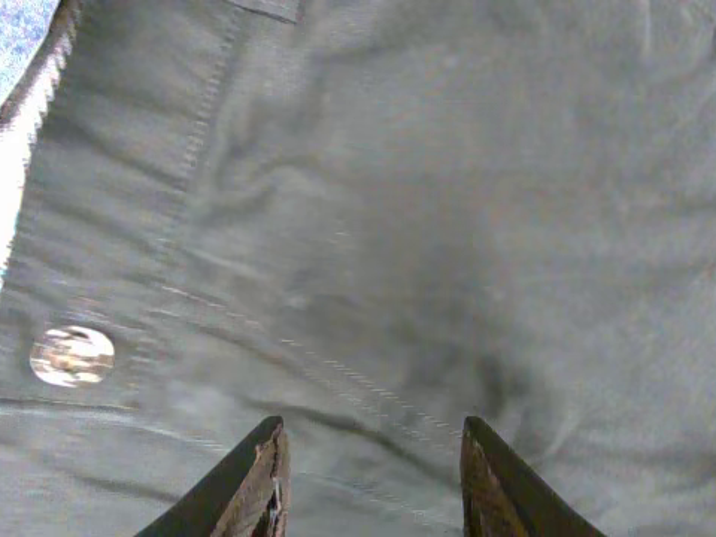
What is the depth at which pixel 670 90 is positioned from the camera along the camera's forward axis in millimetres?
210

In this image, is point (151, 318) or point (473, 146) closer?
point (151, 318)

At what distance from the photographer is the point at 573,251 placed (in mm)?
195

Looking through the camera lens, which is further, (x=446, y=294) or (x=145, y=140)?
(x=446, y=294)

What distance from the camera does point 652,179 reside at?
8.22 inches

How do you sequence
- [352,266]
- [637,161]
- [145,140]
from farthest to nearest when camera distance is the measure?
[637,161]
[352,266]
[145,140]

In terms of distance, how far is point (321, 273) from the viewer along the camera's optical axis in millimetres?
160

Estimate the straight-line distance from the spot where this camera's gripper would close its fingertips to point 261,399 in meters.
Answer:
0.070

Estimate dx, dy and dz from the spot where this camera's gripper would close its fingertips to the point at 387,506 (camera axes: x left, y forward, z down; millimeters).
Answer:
(-7, 77, 51)

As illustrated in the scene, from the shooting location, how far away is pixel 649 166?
20.8 cm

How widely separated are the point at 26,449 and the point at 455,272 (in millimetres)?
142

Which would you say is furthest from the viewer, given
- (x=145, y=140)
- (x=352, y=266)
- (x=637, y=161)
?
(x=637, y=161)

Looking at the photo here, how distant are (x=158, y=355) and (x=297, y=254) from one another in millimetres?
51

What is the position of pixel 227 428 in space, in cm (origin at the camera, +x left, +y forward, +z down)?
(4.1, 15.3, 5.0)

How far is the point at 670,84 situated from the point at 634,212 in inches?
2.42

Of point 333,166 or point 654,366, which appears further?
point 654,366

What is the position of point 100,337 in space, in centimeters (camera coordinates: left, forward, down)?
(7.3, 14.0, 2.0)

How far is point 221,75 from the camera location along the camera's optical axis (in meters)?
0.147

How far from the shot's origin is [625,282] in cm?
20.6

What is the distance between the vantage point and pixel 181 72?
14.3cm

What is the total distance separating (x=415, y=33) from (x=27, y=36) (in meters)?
0.114

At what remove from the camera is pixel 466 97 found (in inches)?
6.91

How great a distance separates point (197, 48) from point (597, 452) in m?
0.219

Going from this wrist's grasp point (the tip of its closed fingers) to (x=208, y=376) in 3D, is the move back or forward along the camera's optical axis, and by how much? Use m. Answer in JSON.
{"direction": "forward", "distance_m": 0.055}

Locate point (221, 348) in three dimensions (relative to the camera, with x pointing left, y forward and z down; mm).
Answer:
(42, 151, 25)

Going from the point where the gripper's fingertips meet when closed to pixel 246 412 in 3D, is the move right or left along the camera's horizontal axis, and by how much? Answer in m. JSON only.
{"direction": "left", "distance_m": 0.038}

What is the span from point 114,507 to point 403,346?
0.101 metres
